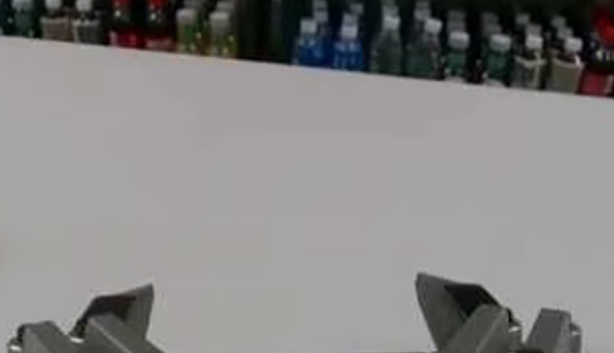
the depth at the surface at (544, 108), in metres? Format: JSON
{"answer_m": 0.596}
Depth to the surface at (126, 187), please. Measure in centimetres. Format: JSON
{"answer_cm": 45.6}
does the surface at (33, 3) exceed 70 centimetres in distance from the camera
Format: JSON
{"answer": true}
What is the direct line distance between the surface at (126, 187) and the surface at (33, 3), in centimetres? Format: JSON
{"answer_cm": 111.8}
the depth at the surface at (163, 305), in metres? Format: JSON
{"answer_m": 0.367}
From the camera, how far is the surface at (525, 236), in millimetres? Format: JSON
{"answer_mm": 443}
